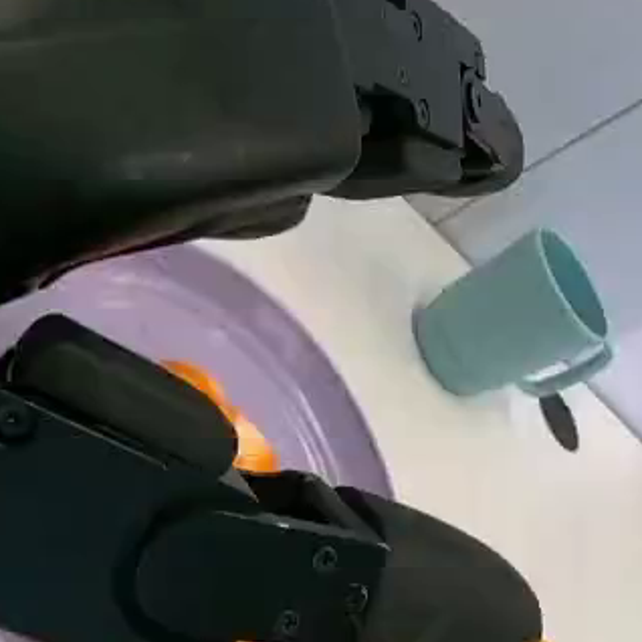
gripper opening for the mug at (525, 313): 11.4 cm
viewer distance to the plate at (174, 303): 32.1 cm
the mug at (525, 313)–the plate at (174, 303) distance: 21.2 cm
